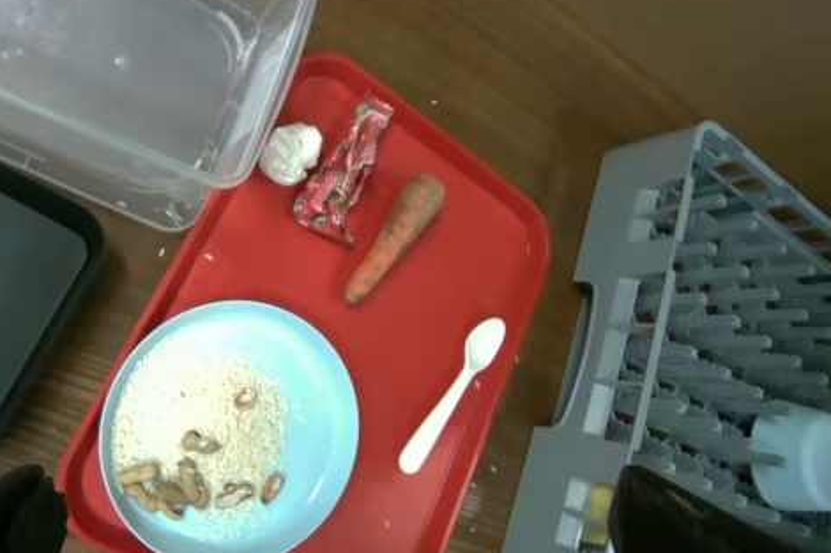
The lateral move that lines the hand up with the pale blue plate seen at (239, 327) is 7.1 centimeters to the left.
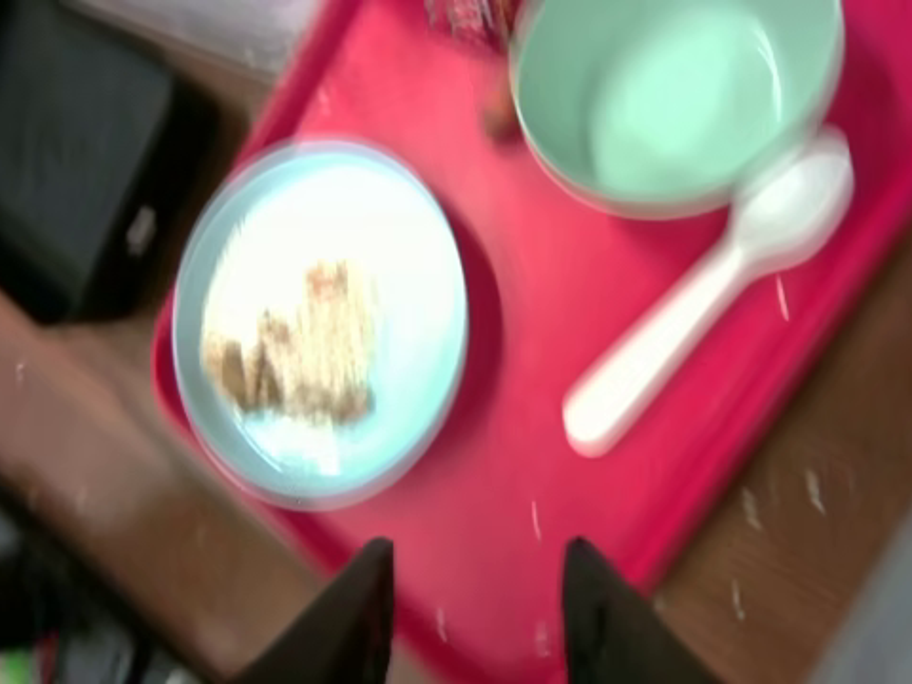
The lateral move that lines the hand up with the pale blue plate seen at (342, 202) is 7.4 centimeters to the left.
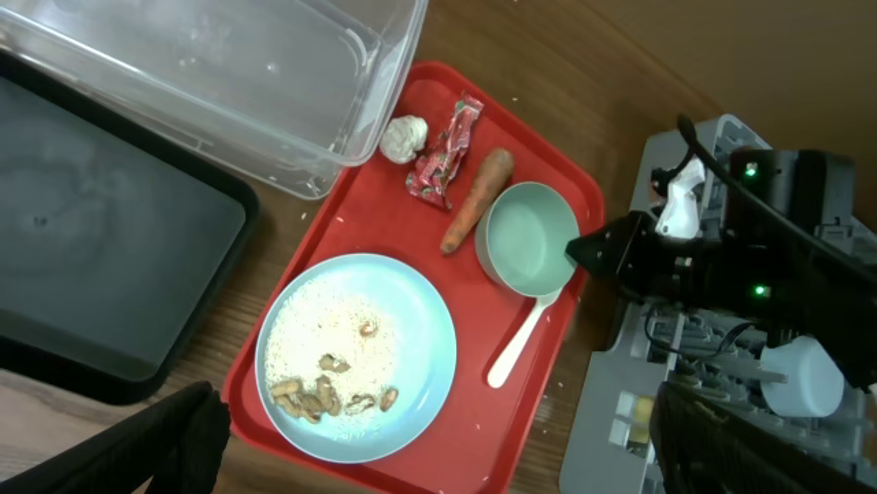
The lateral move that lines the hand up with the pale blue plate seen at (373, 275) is 6.3 centimeters to the left.
